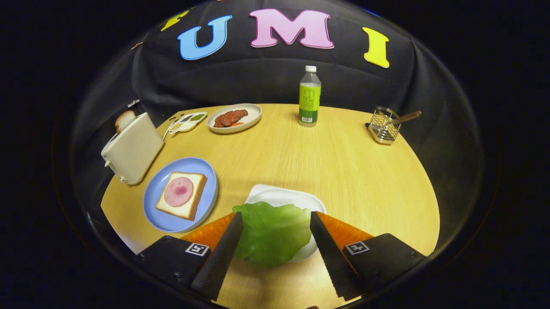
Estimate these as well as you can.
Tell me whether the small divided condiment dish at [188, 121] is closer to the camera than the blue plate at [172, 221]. No.
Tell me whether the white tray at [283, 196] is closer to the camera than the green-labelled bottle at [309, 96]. Yes.
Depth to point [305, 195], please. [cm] 24 cm.
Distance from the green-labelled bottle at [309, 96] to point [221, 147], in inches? Around 12 in.
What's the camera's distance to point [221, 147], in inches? Point [221, 147] sits about 15 in away.
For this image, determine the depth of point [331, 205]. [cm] It's roughly 23 cm from the lens.
